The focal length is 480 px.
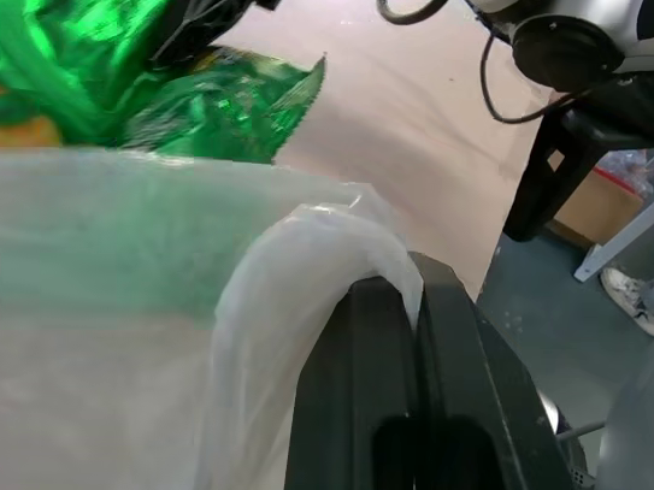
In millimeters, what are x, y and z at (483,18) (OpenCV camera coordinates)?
(103, -149, 304)

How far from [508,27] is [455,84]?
20.4cm

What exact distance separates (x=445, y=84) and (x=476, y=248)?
225mm

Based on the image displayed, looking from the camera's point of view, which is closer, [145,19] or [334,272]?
[334,272]

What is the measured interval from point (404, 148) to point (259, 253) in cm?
33.2

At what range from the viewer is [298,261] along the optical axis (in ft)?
0.255

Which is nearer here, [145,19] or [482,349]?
[482,349]

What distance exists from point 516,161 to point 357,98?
0.506ft

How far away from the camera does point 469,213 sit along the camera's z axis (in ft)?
1.178

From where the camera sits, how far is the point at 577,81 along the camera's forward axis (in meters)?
0.302

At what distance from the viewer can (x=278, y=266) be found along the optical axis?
0.259 feet

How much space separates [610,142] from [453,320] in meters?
0.801

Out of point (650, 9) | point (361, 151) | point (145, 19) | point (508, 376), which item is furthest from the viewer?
point (361, 151)

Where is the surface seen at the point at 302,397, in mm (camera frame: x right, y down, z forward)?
(-3, 20, 64)

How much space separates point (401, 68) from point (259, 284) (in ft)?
1.480

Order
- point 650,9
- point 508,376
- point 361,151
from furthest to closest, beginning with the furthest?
point 361,151
point 650,9
point 508,376

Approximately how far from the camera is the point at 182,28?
0.157 metres

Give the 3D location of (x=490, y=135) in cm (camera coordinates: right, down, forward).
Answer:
(15.5, -10.4, 44.3)

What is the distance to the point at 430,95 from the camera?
1.512ft

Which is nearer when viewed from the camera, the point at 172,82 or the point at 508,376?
the point at 508,376

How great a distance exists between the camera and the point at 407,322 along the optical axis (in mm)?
69

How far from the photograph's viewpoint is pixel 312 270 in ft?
0.253

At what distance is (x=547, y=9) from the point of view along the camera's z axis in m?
0.266
